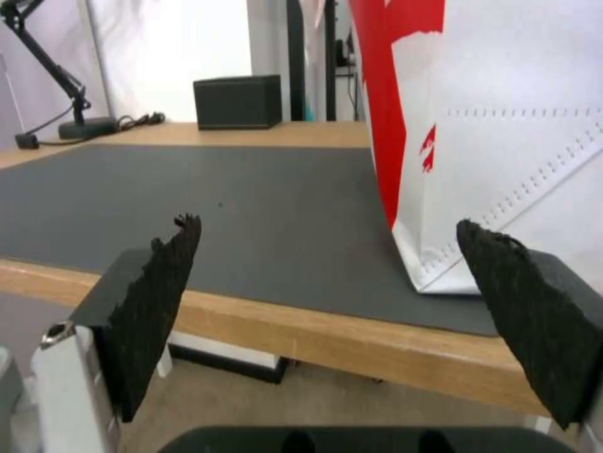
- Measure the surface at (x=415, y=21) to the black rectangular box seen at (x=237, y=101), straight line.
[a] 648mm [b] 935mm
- a
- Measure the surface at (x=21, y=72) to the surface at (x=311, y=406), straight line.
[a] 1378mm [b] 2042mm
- a
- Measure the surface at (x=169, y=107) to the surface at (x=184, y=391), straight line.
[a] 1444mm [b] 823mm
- b
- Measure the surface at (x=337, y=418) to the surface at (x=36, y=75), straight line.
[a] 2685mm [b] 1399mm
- b
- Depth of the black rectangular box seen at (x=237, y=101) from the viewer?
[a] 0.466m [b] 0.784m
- b
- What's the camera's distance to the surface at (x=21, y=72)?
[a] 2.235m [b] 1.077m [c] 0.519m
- b
